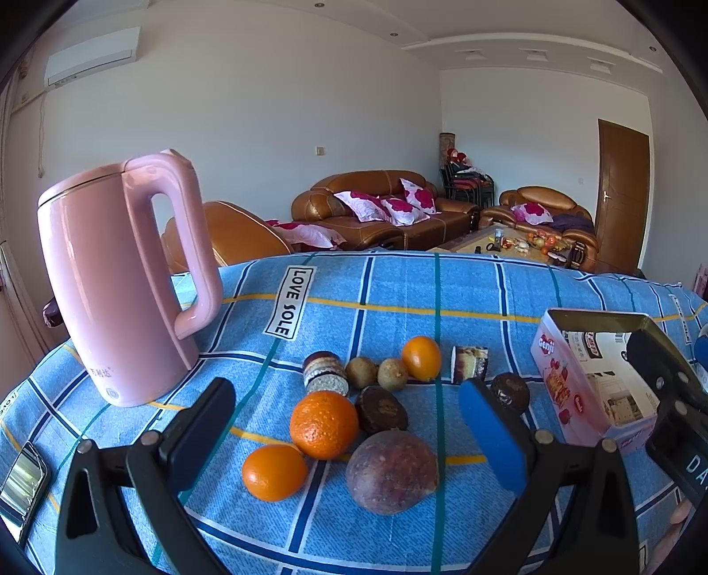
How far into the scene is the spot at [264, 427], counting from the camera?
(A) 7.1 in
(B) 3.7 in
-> A
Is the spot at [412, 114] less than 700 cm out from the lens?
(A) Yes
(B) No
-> A
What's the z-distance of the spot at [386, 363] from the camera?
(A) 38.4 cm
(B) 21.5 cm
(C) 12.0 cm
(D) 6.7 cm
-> B
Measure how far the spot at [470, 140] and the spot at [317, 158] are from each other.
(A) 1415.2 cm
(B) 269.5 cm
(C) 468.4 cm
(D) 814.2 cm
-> B
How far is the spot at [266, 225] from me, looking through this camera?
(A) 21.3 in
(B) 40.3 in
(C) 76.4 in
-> B
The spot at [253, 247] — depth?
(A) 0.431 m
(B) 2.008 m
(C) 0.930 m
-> C
